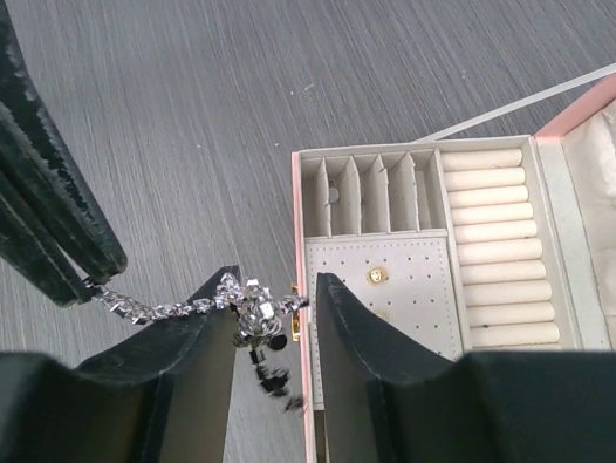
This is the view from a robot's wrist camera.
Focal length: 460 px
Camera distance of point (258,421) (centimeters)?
35.3 cm.
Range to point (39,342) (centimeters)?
37.4 cm.
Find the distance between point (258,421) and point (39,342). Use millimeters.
197 mm.
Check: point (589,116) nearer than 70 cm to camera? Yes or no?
Yes.
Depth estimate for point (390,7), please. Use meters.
0.462 m.
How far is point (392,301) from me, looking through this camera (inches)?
11.9 in.
